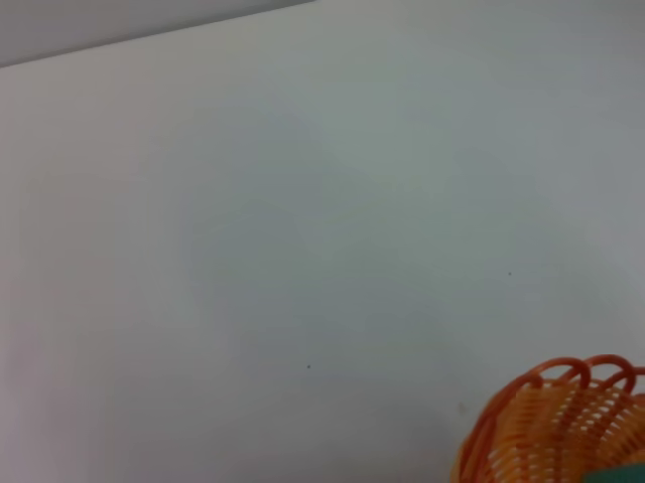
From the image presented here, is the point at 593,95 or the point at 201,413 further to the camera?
the point at 593,95

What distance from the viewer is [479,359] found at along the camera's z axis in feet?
1.186

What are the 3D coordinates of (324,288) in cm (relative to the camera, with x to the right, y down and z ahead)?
(0.1, 2.4, 36.9)

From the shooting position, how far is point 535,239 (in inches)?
15.67

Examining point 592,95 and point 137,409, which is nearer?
point 137,409

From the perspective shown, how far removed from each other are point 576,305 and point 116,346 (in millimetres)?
275

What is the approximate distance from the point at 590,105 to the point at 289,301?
263 millimetres

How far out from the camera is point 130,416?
0.334m

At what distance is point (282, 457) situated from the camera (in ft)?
1.089

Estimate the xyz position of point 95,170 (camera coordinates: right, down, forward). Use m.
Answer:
(-0.143, -0.049, 0.392)

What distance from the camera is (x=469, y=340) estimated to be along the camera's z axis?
0.365 m

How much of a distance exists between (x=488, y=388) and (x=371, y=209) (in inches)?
5.09

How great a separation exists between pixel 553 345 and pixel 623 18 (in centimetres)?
28.8

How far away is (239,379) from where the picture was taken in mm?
344

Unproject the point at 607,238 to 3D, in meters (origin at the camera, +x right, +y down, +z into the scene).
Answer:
(0.185, -0.006, 0.405)

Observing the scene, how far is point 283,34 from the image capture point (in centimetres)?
45.8

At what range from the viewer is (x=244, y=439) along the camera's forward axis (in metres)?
0.334

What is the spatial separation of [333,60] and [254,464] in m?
0.281

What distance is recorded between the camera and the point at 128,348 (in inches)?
13.60

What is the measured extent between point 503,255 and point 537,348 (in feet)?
0.200
